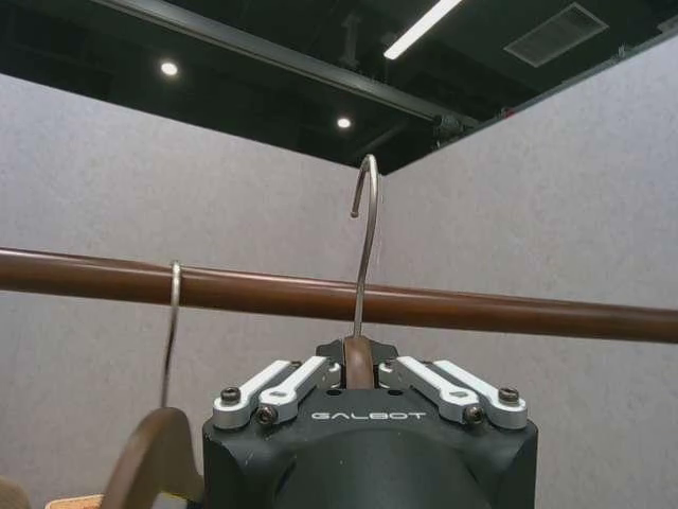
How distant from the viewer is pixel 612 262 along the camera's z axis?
0.803m

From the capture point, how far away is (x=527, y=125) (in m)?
0.954

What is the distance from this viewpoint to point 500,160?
1012mm

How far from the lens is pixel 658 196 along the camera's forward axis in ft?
2.451

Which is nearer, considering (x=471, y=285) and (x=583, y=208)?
(x=583, y=208)

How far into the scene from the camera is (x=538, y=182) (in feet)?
3.115

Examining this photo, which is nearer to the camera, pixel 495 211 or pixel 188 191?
pixel 188 191

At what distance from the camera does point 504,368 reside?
0.979 meters

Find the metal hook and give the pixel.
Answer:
(369, 231)

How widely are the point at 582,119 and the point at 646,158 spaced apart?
0.171 metres

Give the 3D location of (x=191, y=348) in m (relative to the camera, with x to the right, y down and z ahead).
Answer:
(-0.313, 0.232, 0.776)

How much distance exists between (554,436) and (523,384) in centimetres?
12.7

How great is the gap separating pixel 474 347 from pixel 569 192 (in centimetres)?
47.4

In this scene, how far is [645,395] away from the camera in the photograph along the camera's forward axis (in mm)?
736

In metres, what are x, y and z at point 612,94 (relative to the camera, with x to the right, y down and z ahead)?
(0.621, -0.327, 0.825)

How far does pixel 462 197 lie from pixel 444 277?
0.241m

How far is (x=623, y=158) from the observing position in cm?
80.2
